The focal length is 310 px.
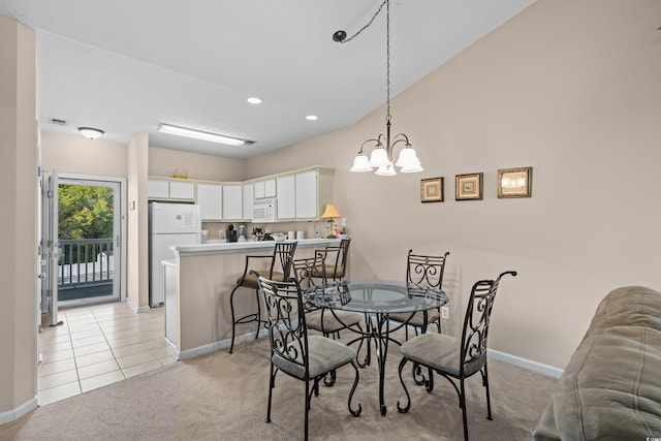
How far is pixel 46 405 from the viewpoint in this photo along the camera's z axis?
2.22 m

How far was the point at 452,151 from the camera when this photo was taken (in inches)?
128

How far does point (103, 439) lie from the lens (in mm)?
1873

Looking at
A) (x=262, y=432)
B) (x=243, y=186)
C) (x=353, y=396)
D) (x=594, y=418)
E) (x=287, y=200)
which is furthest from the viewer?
(x=243, y=186)

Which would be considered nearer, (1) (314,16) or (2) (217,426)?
(2) (217,426)

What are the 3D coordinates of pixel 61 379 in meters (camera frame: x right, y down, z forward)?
(-2.28, 1.35, 2.60)

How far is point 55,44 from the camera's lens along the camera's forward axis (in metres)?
2.41

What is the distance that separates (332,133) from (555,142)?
2.81 meters

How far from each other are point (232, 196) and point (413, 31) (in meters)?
4.35

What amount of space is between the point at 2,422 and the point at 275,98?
346cm

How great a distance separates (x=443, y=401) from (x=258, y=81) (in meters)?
3.30

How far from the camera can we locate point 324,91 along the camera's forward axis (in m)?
3.45

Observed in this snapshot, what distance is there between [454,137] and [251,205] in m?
3.85

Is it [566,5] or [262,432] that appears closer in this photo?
[262,432]

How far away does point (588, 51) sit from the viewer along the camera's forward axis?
2.47 metres

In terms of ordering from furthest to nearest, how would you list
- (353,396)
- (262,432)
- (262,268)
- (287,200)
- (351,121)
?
1. (287,200)
2. (351,121)
3. (262,268)
4. (353,396)
5. (262,432)

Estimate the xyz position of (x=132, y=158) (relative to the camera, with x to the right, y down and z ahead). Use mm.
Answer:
(-3133, -982, 4871)

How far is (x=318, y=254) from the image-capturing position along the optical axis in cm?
395

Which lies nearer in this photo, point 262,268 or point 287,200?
point 262,268

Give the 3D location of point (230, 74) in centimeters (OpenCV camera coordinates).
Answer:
(-97, -142, 301)

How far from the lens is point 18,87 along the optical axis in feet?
6.93

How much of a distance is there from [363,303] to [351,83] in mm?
2403

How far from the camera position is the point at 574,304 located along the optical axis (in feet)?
8.32
